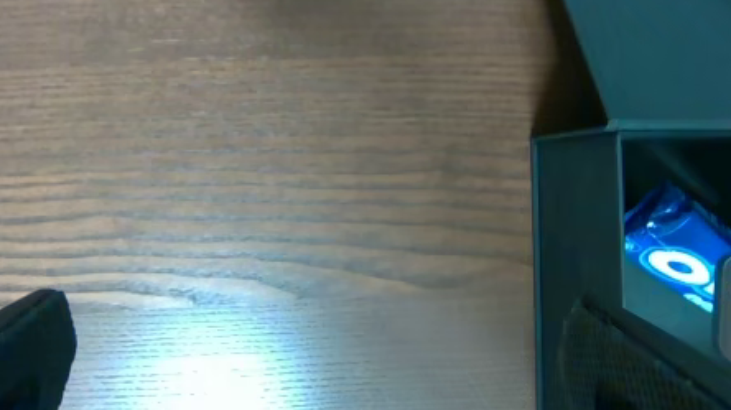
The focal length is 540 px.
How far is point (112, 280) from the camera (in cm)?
30.9
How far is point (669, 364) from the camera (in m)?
0.07
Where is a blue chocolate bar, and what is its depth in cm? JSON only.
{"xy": [680, 242], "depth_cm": 28.5}
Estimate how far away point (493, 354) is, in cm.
31.9
